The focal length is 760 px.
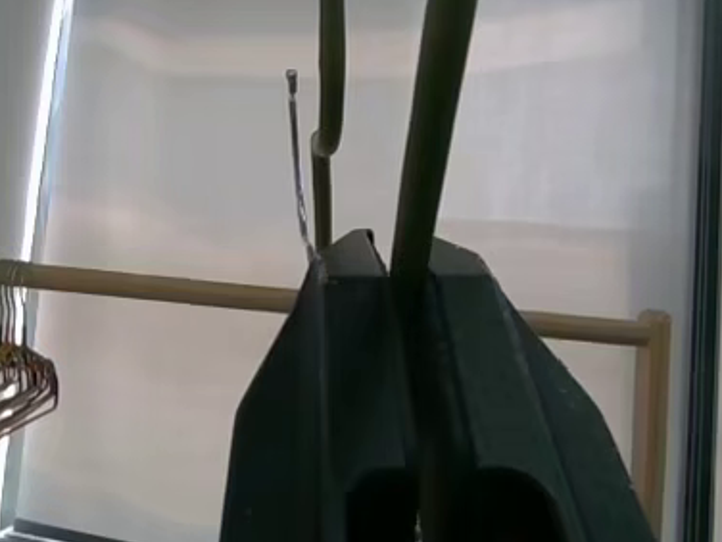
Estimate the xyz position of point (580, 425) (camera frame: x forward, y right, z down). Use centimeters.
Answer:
(7.0, 2.0, 1.4)

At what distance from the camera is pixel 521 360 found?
7.1cm

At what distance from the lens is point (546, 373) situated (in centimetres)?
7.2

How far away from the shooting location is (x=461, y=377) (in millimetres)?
69

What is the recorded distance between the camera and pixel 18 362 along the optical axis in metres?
0.83

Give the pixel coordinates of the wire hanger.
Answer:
[438,41]

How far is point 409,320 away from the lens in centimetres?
7.6

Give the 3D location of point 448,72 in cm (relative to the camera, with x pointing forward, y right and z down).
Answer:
(7.0, 0.8, -1.8)

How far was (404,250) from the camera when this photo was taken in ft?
0.26

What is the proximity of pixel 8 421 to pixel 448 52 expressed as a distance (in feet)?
2.78

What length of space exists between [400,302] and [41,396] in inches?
35.09

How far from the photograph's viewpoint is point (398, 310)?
7.6 cm

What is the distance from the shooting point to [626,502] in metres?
0.07
